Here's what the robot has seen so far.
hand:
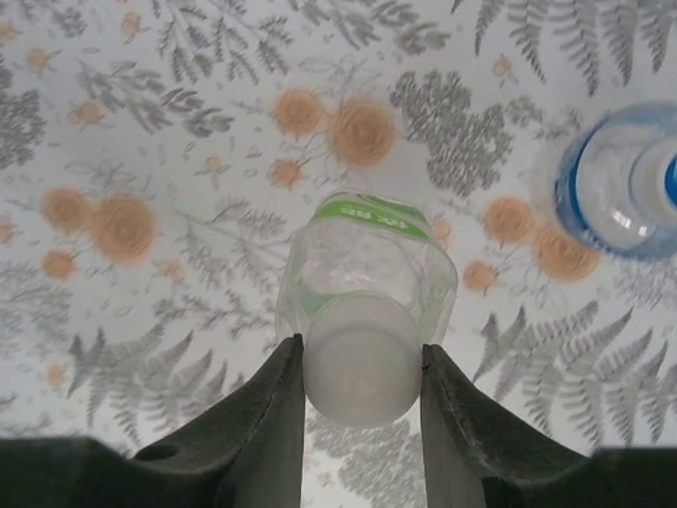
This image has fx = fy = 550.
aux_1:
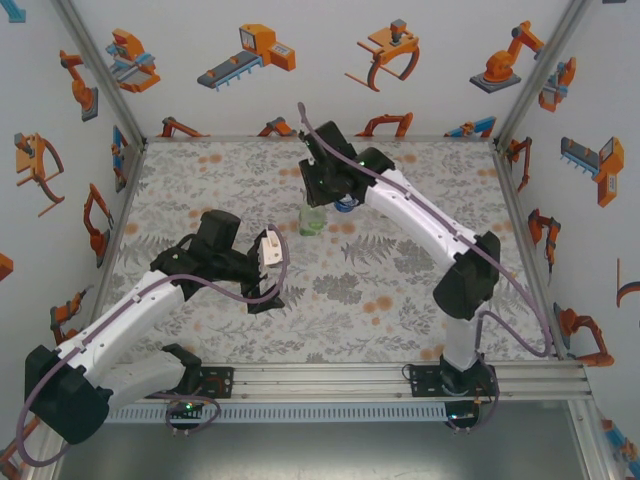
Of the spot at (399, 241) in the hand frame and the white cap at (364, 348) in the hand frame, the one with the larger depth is the spot at (399, 241) in the hand frame.
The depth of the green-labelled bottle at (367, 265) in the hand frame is 16.6 centimetres.
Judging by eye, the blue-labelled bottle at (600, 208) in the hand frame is 21.2 centimetres from the camera.
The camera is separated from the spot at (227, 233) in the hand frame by 36.6 centimetres.
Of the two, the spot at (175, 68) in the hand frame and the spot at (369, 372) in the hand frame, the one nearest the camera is the spot at (369, 372) in the hand frame.
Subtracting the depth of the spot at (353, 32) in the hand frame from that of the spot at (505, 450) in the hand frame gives -26.4 centimetres.
